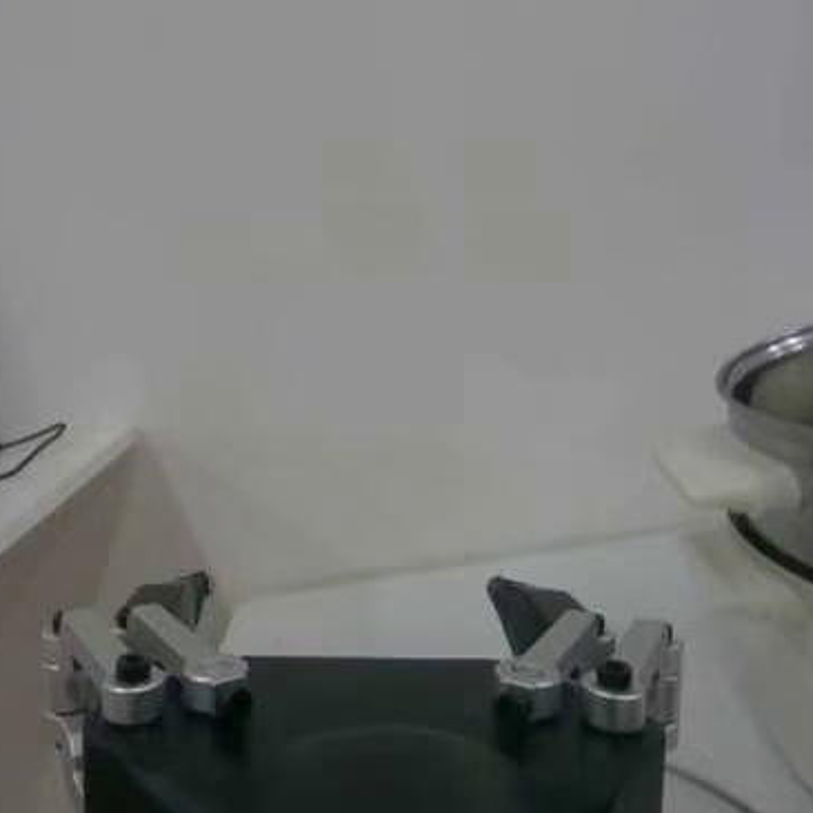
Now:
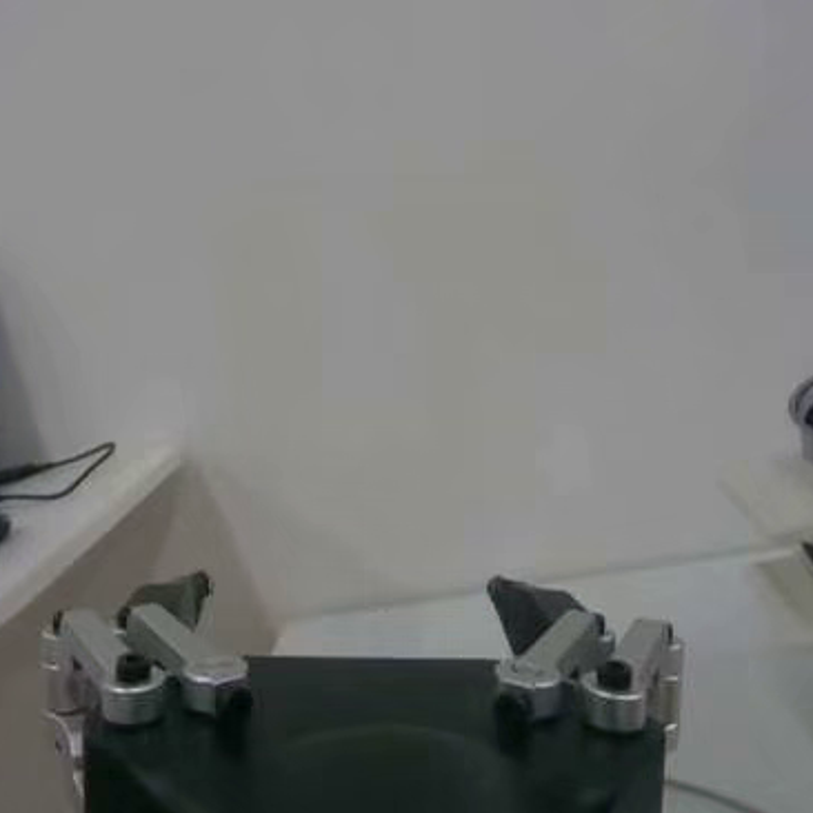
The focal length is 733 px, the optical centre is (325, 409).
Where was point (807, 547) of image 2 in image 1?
[731, 515]
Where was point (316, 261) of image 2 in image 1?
[267, 239]
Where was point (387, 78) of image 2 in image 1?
[337, 55]
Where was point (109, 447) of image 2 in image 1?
[60, 428]
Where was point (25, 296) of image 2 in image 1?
out of view
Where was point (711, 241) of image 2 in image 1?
[656, 220]
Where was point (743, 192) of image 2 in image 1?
[686, 172]
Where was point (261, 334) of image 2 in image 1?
[212, 313]
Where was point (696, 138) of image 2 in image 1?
[641, 119]
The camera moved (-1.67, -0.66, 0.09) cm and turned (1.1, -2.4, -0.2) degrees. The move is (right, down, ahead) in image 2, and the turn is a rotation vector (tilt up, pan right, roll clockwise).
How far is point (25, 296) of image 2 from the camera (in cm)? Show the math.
Same point in image 1: out of view, so can't triangulate
Depth ≈ 75.6 cm
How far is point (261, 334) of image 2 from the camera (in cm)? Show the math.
Same point in image 1: (212, 313)
Lens distortion: small
Without the rotation = (212, 313) rotated by (-1.1, 2.4, 0.2) degrees = (244, 327)
Shift in x = 244 − 261 = -17 px
Pixels from centre = 244 − 325 = -81 px
Depth = (focal length × move right − pixels from centre × move ahead) / shift = (733 × (-1.67) − (-81) × 0.09) / (-17) = (-1224.11 − (-7.29)) / (-17) = -1216.82 / (-17) = 71.6 cm
